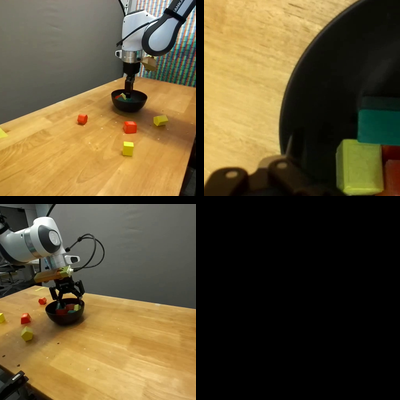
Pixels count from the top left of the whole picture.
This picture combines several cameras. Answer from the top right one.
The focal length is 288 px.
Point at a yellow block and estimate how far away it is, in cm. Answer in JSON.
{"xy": [363, 166], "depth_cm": 19.0}
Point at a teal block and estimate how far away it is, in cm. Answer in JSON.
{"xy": [384, 127], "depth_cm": 18.9}
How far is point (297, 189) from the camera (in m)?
0.095
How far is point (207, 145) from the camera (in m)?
0.255
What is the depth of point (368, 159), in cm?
19.4
